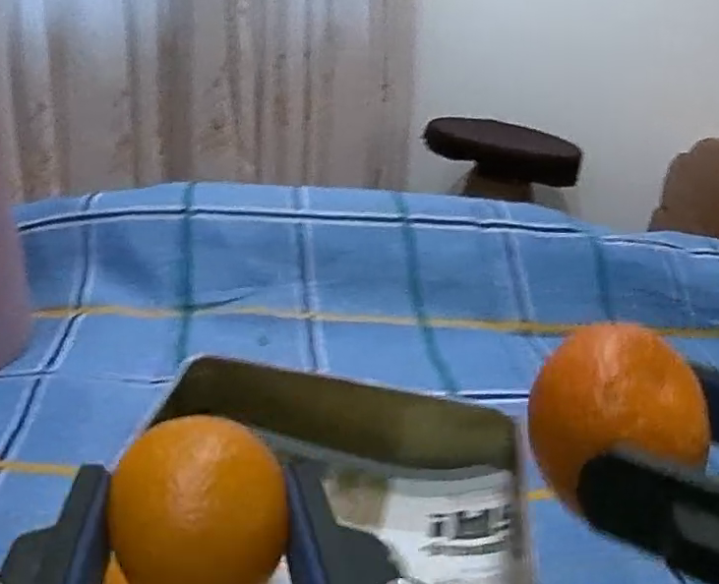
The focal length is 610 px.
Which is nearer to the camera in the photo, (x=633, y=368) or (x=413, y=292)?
(x=633, y=368)

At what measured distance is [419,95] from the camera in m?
2.566

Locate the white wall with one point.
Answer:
(706,3)

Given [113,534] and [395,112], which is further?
[395,112]

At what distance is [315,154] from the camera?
196.1 cm

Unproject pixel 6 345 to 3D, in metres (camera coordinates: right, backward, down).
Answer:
(-0.203, -0.304, 0.030)

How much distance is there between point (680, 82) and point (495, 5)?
84.5 cm

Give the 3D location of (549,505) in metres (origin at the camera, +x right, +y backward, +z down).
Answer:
(0.095, -0.264, 0.097)

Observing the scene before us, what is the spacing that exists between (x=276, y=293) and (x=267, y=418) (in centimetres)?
13.7

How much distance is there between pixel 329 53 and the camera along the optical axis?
6.282 ft

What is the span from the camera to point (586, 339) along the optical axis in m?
0.127

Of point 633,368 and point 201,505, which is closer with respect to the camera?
point 201,505

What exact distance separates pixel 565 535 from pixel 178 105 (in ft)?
4.238

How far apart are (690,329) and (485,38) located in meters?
2.268

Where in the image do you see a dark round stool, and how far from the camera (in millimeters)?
(502, 150), 2019 millimeters

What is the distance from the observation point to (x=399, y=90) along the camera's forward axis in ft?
7.916

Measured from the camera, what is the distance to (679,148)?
2.259 meters

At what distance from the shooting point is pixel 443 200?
45.8 centimetres

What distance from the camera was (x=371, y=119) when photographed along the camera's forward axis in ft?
7.377
